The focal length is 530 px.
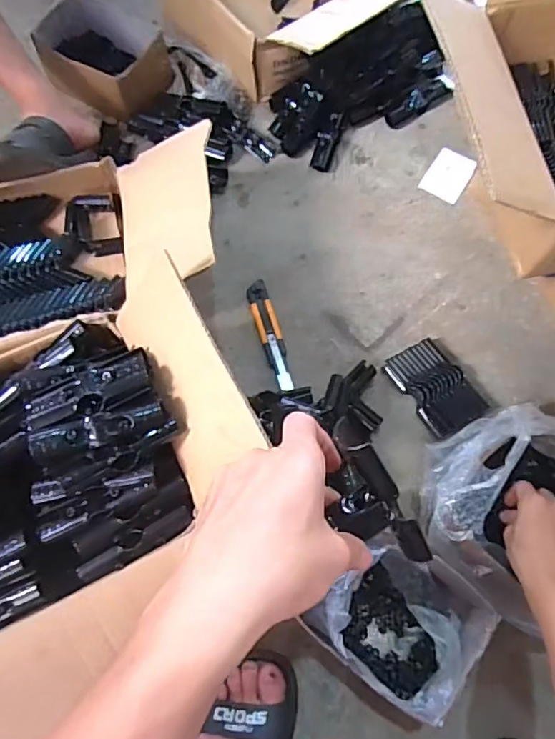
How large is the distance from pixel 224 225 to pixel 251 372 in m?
0.26

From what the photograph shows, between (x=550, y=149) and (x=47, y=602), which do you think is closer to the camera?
(x=47, y=602)

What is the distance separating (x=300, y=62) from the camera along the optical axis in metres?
0.89

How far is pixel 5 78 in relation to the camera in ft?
2.54

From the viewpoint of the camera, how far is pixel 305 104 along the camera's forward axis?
0.88m

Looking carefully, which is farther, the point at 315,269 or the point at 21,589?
the point at 315,269

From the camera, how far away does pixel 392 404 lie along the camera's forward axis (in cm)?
74.9

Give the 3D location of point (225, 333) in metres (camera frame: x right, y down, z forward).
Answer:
(-0.077, -0.053, 0.786)

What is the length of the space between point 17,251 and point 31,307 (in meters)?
0.10

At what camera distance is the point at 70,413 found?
1.802ft

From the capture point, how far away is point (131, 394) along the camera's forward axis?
0.56 meters

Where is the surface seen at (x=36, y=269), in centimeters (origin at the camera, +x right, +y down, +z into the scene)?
(-34.5, -14.3, 76.0)

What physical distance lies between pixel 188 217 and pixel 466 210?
1.609 feet

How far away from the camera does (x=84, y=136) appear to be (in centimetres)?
83.8

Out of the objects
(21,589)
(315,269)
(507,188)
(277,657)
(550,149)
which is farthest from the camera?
(315,269)

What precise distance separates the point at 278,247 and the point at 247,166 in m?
0.16

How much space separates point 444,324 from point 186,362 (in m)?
0.42

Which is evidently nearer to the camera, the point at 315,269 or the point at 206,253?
the point at 206,253

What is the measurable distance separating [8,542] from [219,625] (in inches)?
16.09

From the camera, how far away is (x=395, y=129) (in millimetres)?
927

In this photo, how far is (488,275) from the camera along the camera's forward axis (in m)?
0.83

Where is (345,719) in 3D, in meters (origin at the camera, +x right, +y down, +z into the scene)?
(0.082, 0.420, 0.638)

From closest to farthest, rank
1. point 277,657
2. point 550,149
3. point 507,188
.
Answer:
point 507,188, point 277,657, point 550,149
